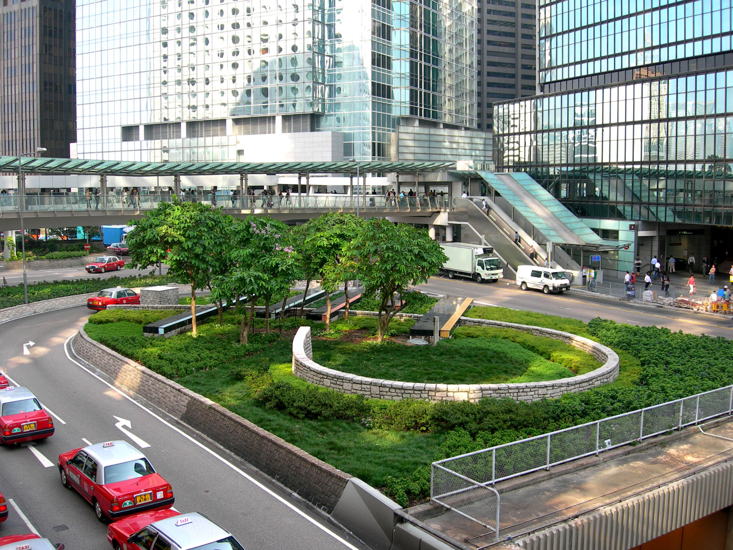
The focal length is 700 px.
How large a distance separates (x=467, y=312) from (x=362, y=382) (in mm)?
15722

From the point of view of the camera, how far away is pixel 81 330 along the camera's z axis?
114 feet

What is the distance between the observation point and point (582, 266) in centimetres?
6159

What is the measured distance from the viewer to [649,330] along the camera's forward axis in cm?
3306

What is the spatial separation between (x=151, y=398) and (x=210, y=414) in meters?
4.50

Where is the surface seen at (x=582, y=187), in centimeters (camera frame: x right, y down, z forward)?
(2128, -866, 6869)

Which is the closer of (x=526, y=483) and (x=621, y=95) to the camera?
(x=526, y=483)

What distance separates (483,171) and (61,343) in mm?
45337

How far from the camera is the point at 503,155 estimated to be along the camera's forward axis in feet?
255

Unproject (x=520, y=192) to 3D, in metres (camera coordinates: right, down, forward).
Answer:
(15.13, -8.12, 68.31)

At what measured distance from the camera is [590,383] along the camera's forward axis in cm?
2416

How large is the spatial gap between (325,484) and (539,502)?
5.04 meters

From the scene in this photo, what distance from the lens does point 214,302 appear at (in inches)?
1462

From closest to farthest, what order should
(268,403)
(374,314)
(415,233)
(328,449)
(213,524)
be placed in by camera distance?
(213,524), (328,449), (268,403), (415,233), (374,314)

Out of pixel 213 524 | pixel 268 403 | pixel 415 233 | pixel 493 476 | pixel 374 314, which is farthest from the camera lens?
pixel 374 314

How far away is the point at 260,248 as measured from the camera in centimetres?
3222

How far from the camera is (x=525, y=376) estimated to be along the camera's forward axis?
25750 millimetres

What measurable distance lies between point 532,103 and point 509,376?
2139 inches

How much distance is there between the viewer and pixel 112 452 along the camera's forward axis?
17.2 metres

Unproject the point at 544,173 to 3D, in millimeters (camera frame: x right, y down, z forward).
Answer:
(18656, -10657, 72750)

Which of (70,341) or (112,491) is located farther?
(70,341)

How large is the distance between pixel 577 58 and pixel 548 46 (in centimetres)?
480

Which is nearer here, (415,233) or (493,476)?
(493,476)
